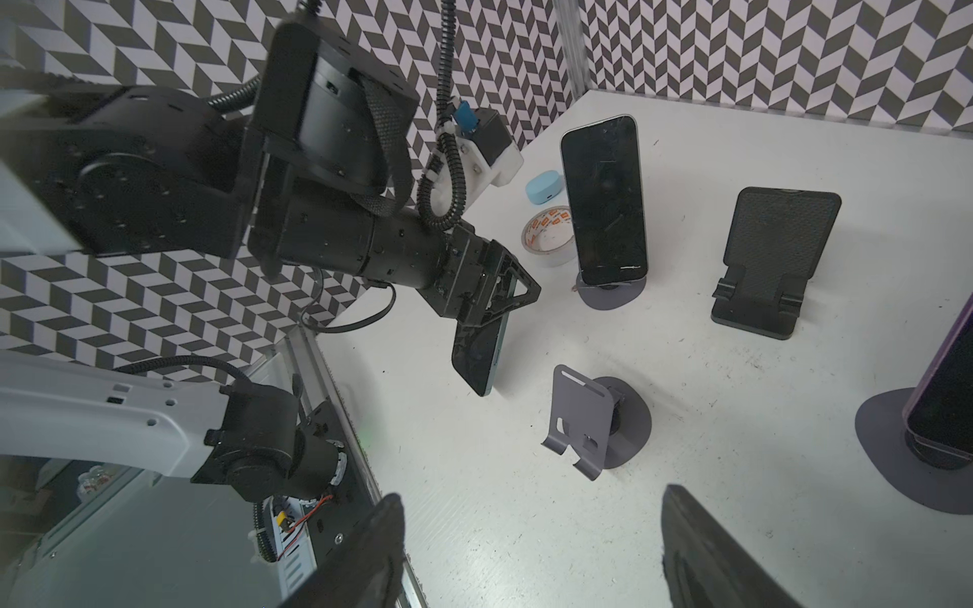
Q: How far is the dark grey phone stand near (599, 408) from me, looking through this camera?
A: 26.3 centimetres
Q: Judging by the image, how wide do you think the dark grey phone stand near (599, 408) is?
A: 9.6 centimetres
